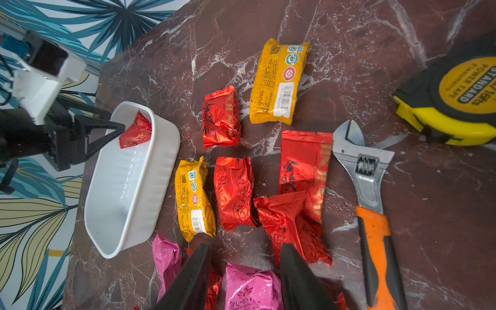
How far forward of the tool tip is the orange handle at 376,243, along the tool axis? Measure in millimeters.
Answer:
45
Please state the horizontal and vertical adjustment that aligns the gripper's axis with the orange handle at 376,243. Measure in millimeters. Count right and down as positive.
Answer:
[+120, +51]
